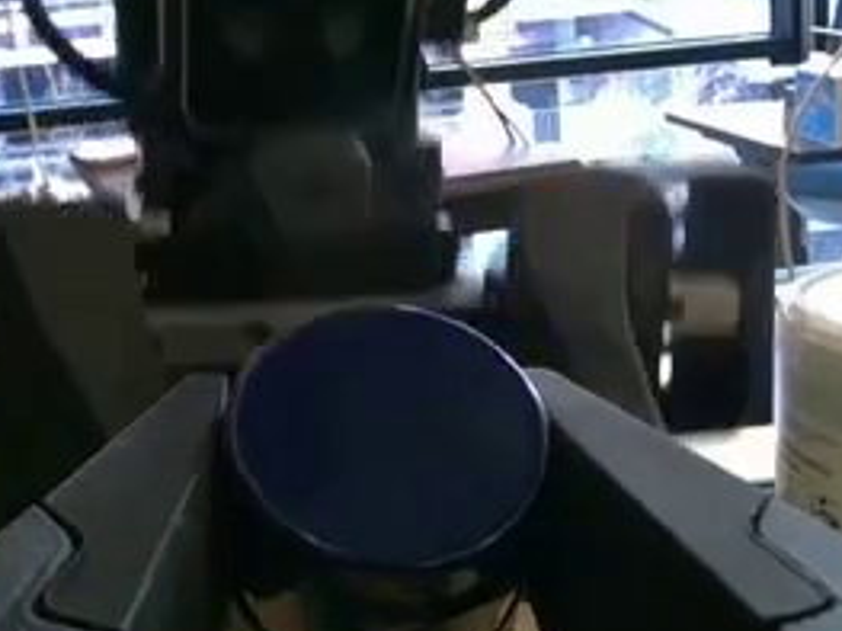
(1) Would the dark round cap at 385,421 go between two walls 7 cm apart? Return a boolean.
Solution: True
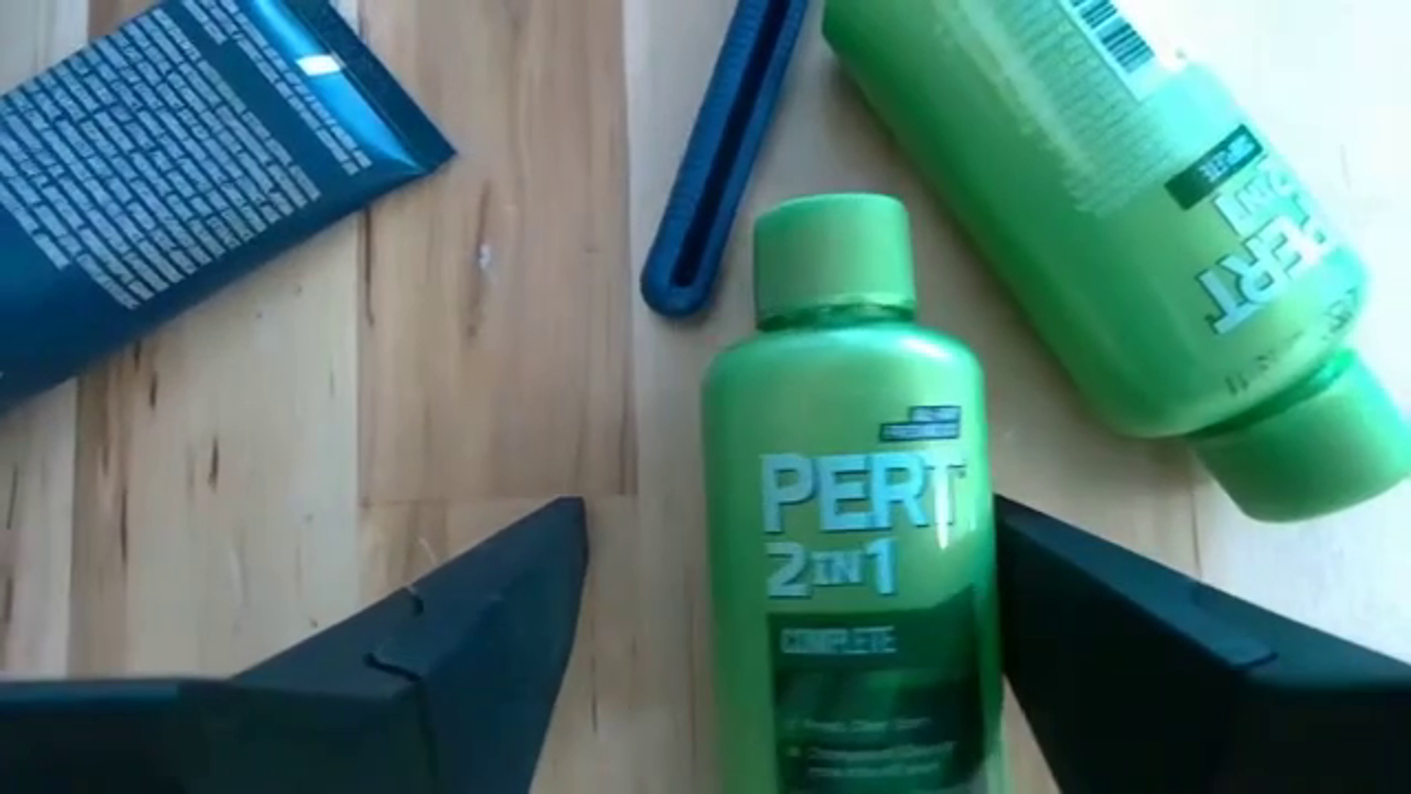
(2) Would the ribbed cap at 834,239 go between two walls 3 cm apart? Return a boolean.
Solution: True
